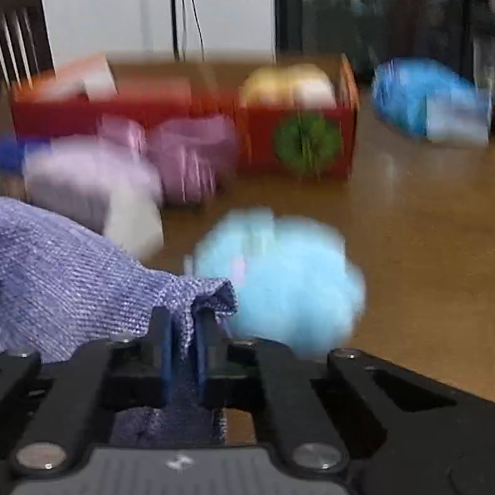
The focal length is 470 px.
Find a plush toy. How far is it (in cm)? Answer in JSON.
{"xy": [300, 295], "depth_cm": 20.0}
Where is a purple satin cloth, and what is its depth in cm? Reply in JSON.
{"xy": [196, 153], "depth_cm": 34.1}
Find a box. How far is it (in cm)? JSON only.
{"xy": [279, 138], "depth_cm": 37.5}
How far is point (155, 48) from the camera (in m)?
2.032
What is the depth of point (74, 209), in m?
0.324
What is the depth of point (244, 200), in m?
0.351
